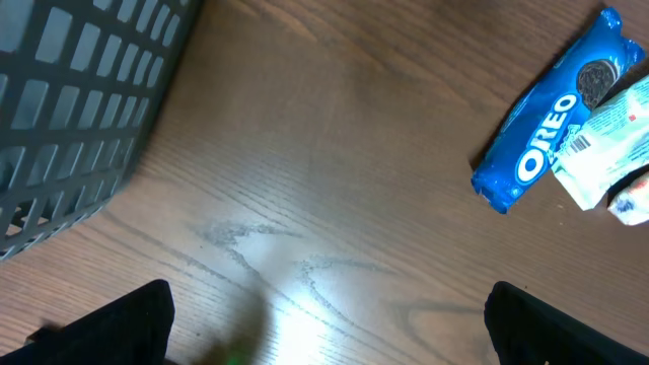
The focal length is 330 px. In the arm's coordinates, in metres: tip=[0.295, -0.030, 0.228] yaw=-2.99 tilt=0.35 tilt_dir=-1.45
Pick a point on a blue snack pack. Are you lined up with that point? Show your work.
Blue snack pack: at (551, 113)
Spot straight below the gripper: (322, 191)
Offset right in the picture ≈ 0.205 m
Offset up in the picture ≈ 0.078 m
Picture right, in the arm's axes = (cos(yaw), sin(yaw)) = (cos(-2.99), sin(-2.99)) = (-0.989, -0.151)
Picture up, in the arm's axes = (-sin(yaw), cos(yaw)) = (0.151, -0.989)
Move = offset right * picture right + offset up * picture up = 0.205 * (-0.989, -0.151) + 0.078 * (0.151, -0.989) = (-0.191, -0.108) m
Goal = tip + move = (0.295, -0.030) + (-0.191, -0.108) = (0.104, -0.138) m
Length of the move = sqrt((-0.191)^2 + (-0.108)^2) = 0.219 m
Lined up (within 0.02 m)? 0.219 >= 0.02, so no
